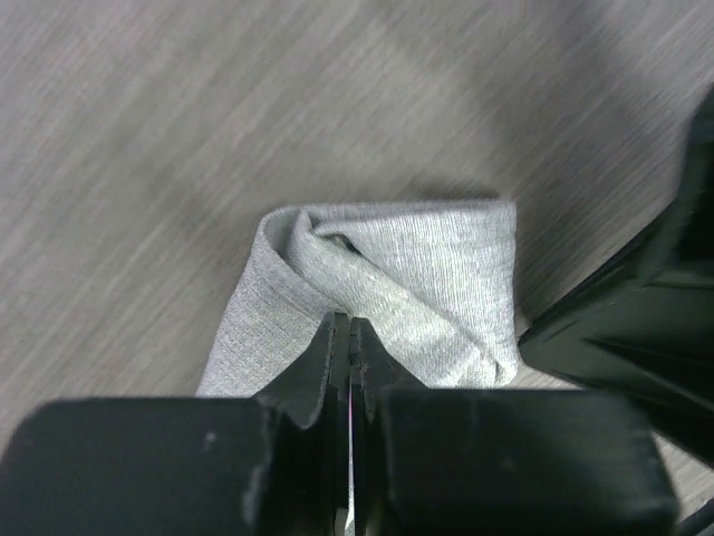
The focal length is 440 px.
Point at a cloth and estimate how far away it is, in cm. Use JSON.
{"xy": [422, 268], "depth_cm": 13.7}
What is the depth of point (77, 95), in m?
0.14
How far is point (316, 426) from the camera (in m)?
0.04
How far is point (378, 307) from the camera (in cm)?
14.9
